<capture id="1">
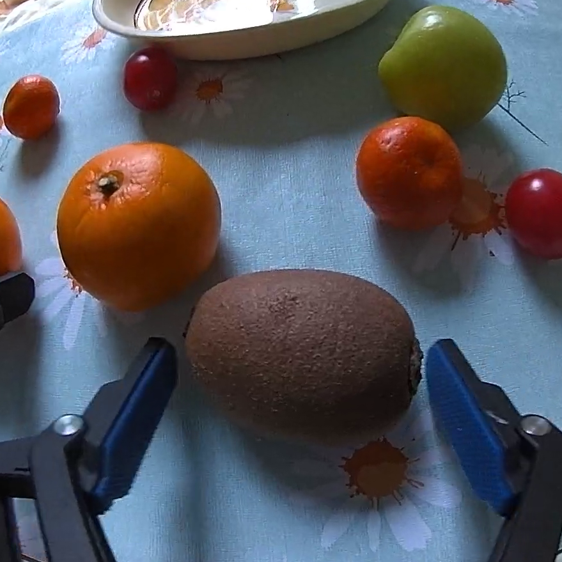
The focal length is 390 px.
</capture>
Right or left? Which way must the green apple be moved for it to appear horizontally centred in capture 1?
left

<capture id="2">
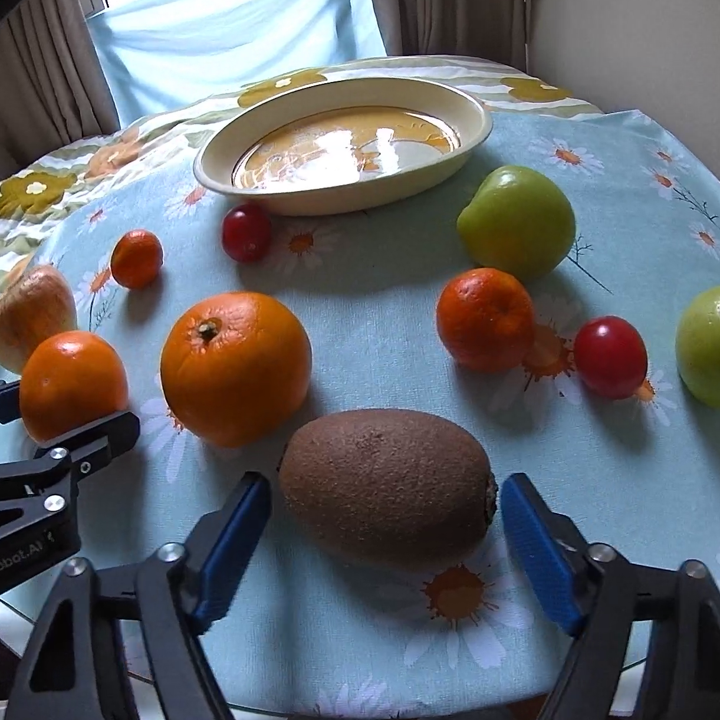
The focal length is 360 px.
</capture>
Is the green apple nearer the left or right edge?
right

